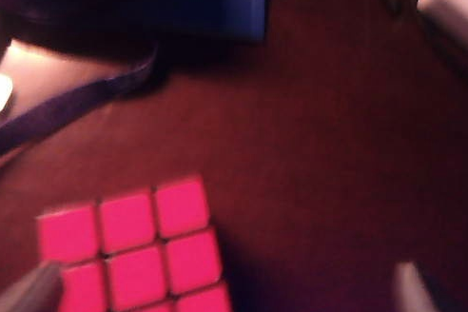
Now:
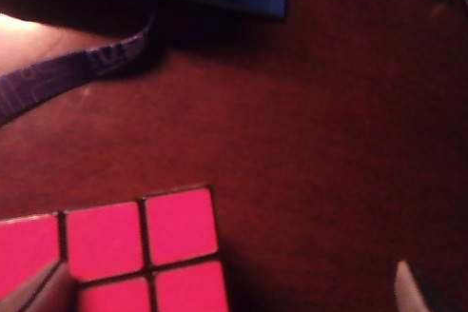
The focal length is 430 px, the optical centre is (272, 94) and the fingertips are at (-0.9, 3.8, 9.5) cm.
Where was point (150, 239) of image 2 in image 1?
[158, 219]
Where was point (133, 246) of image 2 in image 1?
[147, 225]
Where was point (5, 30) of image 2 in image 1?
[42, 67]
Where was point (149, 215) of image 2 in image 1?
[157, 202]
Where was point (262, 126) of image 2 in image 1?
[248, 131]
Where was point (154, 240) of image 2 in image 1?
[162, 219]
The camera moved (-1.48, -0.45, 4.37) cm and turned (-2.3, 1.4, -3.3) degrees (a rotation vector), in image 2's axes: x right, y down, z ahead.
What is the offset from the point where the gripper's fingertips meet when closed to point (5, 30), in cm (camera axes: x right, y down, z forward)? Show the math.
In image 1: (42, 67)
Lens distortion: small
Corrected for the turn = (42, 67) rotated by (2.3, -1.4, 3.3) degrees = (30, 35)
Parallax in x = 30 - 5 = 25 px
Pixels from centre = 30 - 272 = -242 px
Depth = (focal length * move right - pixels from centre * move ahead) / parallax = (430 * (-1.48) - (-242) * 4.37) / 25 = (-636.4 - (-1057.54)) / 25 = 421.14 / 25 = 16.8 cm
Right of the camera = (x - centre x) * depth / focal length = (5 - 272) * 16.8 / 430 = -10.4 cm
Down from the camera = (y - centre y) * depth / focal length = (30 - 94) * 16.8 / 430 = -2.5 cm
From the fingertips = (right, down, depth) - fingertips = (-10.4, -2.5, 16.8) - (-0.9, 3.8, 9.5) = (-9.5, -6.3, 7.3) cm
Would closing now pinch that exact spot? no
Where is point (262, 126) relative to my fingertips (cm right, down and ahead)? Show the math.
In image 1: (248, 131)
Lens distortion: small
Corrected for the turn = (248, 131) rotated by (2.3, -1.4, 3.3) degrees = (236, 112)
Parallax in x = 236 - 262 = -26 px
Pixels from centre = 236 - 272 = -36 px
Depth = (focal length * move right - pixels from centre * move ahead) / parallax = (430 * (-1.48) - (-36) * 4.37) / (-26) = (-636.4 - (-157.32)) / (-26) = -479.08 / (-26) = 18.4 cm
Right of the camera = (x - centre x) * depth / focal length = (262 - 272) * 18.4 / 430 = -0.4 cm
Down from the camera = (y - centre y) * depth / focal length = (126 - 94) * 18.4 / 430 = 1.4 cm
From the fingertips = (right, down, depth) - fingertips = (-0.4, 1.4, 18.4) - (-0.9, 3.8, 9.5) = (0.5, -2.4, 8.9) cm
Would closing now pinch that exact spot? no
